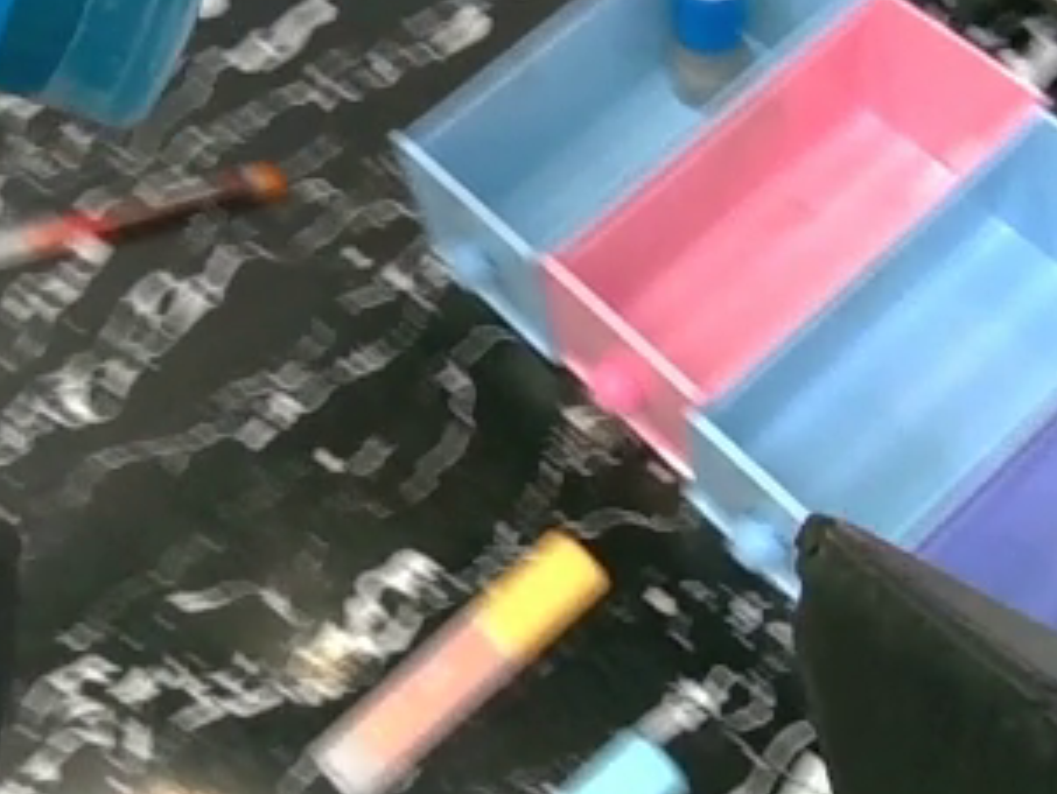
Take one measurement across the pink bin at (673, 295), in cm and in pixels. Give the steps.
Real size ≈ 18.2 cm
Opposite edges: (591, 390), (948, 29)
Size in the image = √((948 - 591)² + (390 - 29)²) = 508 px
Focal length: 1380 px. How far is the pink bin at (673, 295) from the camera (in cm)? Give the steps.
Distance = focal length × real size / size in the image = 1380 × 18.2 / 508 = 49.4 cm
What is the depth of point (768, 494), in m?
0.427
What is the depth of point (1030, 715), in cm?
9.2
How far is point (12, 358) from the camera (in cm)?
58.0
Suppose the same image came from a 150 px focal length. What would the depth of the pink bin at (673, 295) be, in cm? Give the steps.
Distance = focal length × real size / size in the image = 150 × 18.2 / 508 = 5.4 cm
